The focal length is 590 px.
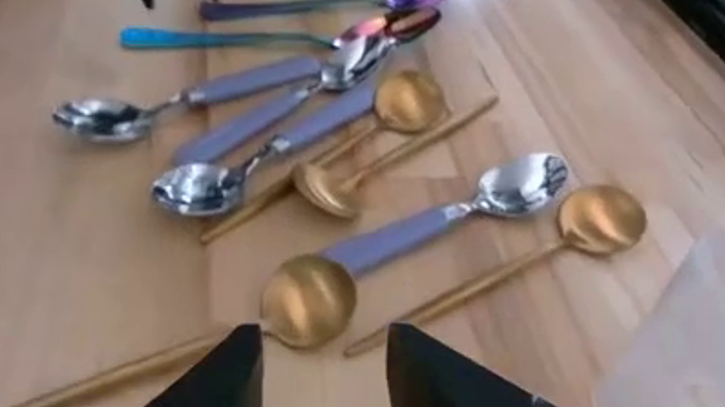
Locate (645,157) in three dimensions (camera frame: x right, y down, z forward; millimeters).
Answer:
(166, -26, 382)

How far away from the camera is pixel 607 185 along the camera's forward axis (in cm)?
35.4

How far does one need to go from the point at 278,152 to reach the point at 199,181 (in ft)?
0.172

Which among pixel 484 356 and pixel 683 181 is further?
pixel 683 181

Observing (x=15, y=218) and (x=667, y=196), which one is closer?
(x=15, y=218)

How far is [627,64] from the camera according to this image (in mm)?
463

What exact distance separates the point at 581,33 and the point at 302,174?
29.8cm

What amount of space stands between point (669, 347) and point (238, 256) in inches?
7.67

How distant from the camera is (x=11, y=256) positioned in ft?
0.759

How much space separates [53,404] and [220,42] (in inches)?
9.94

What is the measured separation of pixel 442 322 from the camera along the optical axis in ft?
0.849

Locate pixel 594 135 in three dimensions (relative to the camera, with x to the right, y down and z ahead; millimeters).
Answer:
(139, -40, 387)

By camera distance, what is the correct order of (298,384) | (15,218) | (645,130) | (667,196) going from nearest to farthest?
(298,384), (15,218), (667,196), (645,130)

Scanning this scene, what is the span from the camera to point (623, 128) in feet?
1.312

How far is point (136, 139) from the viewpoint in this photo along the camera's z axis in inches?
11.73

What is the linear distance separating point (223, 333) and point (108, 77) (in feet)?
0.608

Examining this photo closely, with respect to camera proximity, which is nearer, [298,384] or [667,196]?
[298,384]

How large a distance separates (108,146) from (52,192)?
0.041 m

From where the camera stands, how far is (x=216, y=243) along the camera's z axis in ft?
0.858

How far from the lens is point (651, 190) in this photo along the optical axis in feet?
1.176

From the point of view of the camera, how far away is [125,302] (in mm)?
229

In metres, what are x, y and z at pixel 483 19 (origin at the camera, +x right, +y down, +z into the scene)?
(0.087, -0.137, 0.470)

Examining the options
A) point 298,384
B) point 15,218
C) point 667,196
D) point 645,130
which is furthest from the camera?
point 645,130
